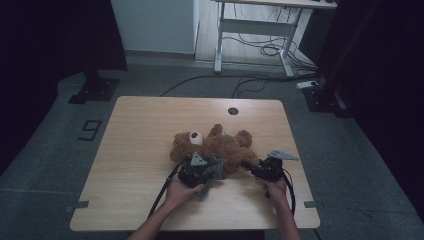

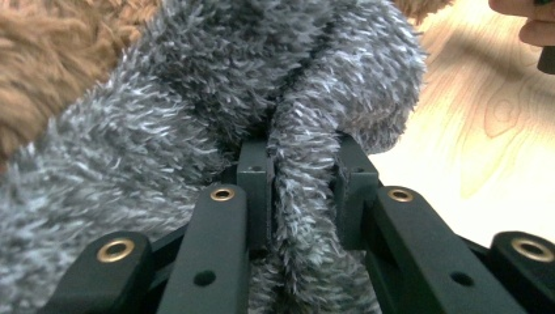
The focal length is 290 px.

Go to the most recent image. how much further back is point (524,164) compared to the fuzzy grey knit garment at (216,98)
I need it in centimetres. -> 8.0
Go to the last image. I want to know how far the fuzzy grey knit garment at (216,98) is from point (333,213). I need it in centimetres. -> 5.5
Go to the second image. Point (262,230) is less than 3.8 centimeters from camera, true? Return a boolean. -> false
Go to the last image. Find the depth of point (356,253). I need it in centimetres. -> 8.4
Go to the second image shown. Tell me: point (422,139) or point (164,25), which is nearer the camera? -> point (164,25)
